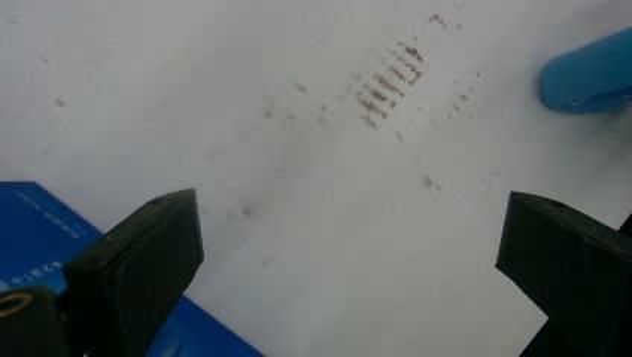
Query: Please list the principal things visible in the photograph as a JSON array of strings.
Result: ["gripper jaws", "cylindrical object", "flat item with printed text", "surface with scuff marks"]
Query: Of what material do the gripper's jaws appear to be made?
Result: The gripper's jaws appear to be made of a matte plastic or rubber-like material.
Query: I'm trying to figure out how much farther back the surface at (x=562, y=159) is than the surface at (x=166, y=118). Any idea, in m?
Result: About 0.037 meters.
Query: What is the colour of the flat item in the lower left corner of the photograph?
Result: The flat item in the lower left corner is blue.
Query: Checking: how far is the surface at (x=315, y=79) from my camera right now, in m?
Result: About 0.248 meters.
